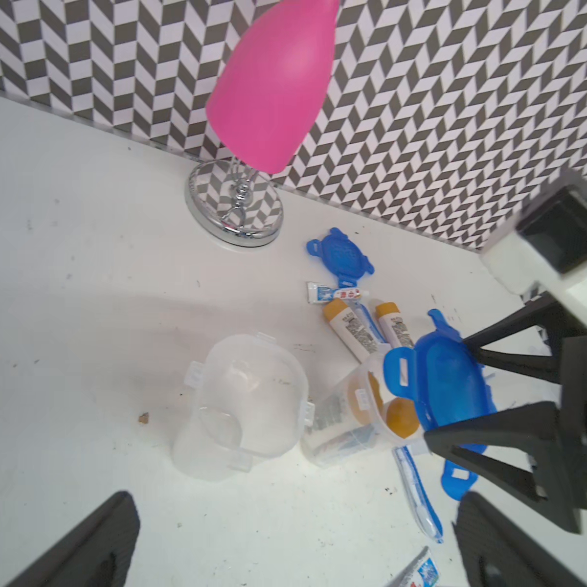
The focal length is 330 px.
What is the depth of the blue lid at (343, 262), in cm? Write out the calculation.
Physical size ≈ 8.4 cm
Opposite edges: (323, 239), (358, 279)
Size in pixels = √((358 − 323)² + (279 − 239)²) = 53 px
Depth = focal length × physical size ÷ size in pixels = 330 × 8.4 ÷ 53 = 52.3 cm
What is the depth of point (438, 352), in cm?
24.5
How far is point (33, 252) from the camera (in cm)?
34.3
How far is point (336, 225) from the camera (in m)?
0.595
